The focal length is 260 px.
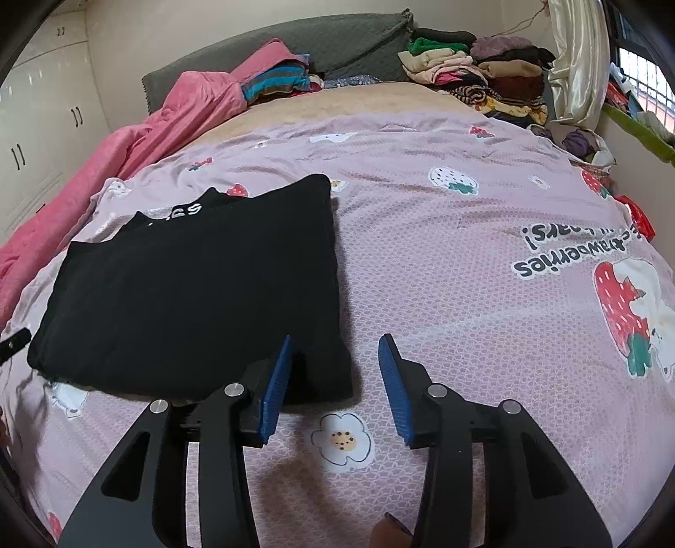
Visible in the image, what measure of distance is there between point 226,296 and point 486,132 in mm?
549

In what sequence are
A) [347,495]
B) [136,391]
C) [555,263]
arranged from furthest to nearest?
[555,263], [136,391], [347,495]

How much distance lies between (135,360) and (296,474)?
13.9cm

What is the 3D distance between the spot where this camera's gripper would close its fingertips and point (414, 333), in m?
0.05

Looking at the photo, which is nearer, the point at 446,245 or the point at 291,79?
the point at 446,245

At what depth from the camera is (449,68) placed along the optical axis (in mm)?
971

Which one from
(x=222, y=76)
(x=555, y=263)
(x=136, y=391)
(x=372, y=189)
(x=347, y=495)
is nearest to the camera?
(x=347, y=495)

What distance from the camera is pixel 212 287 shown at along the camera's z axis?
17.7cm

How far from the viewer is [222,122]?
1.00 meters

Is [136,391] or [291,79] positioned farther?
[291,79]

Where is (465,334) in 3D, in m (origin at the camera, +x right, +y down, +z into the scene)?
(0.079, 0.036, 0.141)

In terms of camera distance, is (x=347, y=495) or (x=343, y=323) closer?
(x=347, y=495)

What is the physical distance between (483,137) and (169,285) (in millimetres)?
547

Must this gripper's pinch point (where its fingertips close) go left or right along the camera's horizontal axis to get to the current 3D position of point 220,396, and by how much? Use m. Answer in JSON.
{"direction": "left", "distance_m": 0.039}

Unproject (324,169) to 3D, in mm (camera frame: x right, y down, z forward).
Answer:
(-15, -143, 326)

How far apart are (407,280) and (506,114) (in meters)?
1.56

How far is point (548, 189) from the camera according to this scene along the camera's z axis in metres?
0.25

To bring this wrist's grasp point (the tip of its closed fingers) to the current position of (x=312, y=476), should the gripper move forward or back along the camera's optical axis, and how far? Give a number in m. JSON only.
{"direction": "back", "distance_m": 0.032}

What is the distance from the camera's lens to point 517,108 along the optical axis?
99.4cm

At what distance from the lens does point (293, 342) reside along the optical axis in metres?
0.14

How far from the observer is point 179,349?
14.4 centimetres

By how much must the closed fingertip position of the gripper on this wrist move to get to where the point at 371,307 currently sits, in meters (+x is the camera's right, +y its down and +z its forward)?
(0.023, -0.016, 0.040)

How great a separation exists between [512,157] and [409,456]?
1.446 ft

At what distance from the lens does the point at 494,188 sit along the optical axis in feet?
0.85

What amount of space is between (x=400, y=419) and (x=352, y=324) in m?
0.09

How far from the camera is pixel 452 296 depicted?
16.4 cm

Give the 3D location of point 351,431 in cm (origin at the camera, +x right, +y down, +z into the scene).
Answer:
(0.8, 7.8, 11.3)
